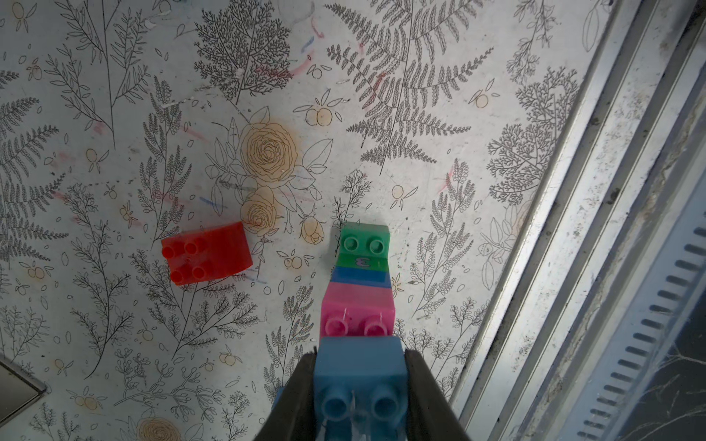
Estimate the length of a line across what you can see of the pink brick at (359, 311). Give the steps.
Real span ~ 3.0 cm
Opposite edges: (321, 309), (394, 314)
Span in the image = sqrt((394 - 321)**2 + (314 - 309)**2) = 73 px
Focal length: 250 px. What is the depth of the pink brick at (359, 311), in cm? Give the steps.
Distance from the camera = focal length * real span / span in the image = 250 * 3.0 / 73 = 10.3 cm
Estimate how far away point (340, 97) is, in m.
0.159
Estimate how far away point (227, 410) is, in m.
0.216
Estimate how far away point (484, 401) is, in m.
0.201
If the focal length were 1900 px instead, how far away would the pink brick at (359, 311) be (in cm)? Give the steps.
Distance from the camera = focal length * real span / span in the image = 1900 * 3.0 / 73 = 78.1 cm
